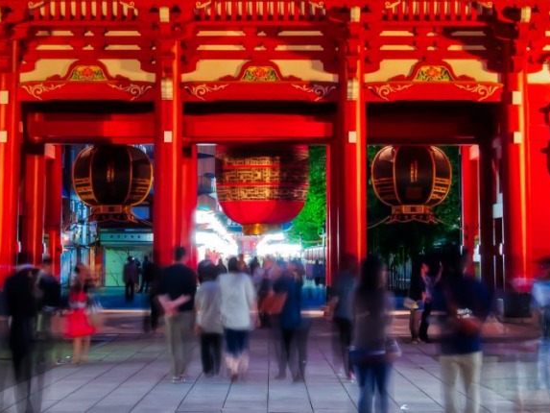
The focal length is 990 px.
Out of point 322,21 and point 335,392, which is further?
point 322,21

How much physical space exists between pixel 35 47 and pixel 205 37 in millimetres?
2954

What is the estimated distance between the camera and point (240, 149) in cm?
2111

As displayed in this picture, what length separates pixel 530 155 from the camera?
17160mm

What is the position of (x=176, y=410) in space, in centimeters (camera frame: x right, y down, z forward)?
(-93, 190, 926)

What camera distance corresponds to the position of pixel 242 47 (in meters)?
17.3

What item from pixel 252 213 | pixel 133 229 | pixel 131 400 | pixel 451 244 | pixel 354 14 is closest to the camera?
pixel 131 400

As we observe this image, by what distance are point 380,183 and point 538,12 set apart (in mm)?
5537

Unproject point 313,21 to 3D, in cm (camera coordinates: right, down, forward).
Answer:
(64, -311, 1679)

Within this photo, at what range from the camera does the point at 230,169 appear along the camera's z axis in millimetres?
21167

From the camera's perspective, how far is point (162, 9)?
53.1 ft

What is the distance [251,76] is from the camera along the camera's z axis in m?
17.2

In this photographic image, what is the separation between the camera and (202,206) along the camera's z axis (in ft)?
158

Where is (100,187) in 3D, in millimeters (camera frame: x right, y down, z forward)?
(-3465, -371, 19571)

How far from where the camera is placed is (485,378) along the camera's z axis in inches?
452

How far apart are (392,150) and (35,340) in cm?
1305

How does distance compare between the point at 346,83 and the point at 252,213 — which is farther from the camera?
the point at 252,213

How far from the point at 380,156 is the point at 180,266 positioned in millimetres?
10485

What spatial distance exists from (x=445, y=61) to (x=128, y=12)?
552 centimetres

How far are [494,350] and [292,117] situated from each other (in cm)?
1105

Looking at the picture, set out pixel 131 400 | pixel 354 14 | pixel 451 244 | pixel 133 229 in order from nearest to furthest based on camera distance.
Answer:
pixel 131 400 < pixel 354 14 < pixel 451 244 < pixel 133 229

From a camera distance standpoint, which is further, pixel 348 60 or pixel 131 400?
pixel 348 60

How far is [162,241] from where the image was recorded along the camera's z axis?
16.7 meters
